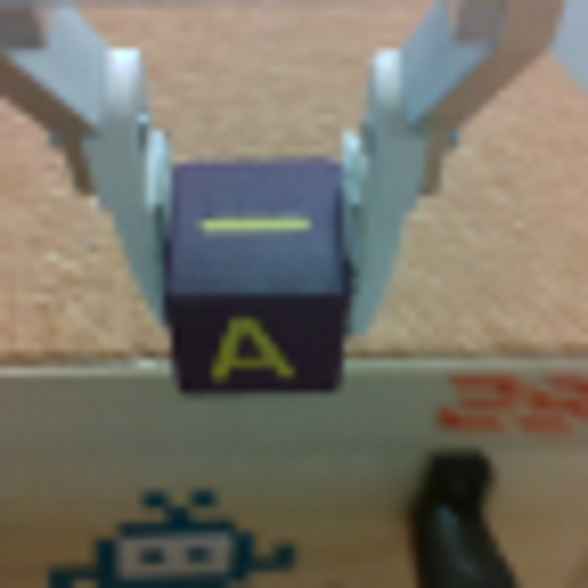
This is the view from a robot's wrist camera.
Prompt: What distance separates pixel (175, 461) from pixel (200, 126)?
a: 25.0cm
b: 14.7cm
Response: b

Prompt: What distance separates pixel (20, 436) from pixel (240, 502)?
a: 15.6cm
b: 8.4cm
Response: b

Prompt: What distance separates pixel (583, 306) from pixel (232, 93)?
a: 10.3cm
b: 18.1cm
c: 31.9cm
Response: b

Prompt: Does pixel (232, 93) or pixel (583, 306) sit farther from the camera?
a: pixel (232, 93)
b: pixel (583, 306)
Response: a

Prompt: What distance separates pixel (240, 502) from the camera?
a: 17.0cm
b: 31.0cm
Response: b

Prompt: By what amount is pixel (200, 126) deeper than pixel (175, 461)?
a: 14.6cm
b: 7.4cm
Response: b

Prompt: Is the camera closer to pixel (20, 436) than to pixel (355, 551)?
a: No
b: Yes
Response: b

